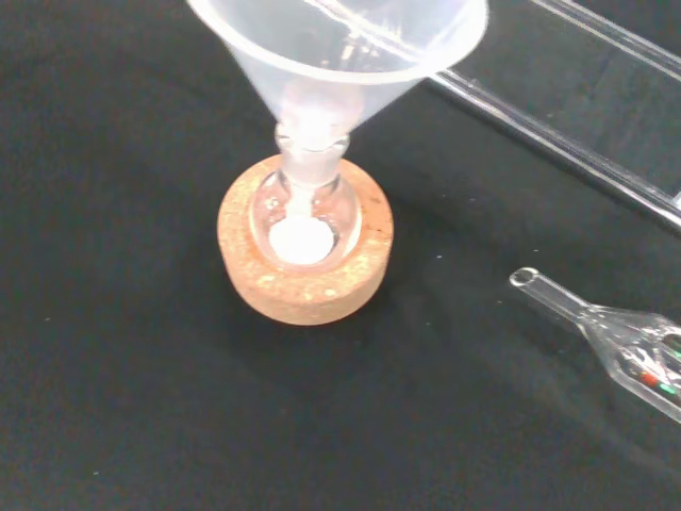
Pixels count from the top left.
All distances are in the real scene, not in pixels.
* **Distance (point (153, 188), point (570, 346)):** 21.7 cm.
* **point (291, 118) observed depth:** 21.1 cm.
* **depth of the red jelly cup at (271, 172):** Not in view.
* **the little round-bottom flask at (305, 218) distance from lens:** 27.8 cm.
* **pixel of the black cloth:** (129, 427)
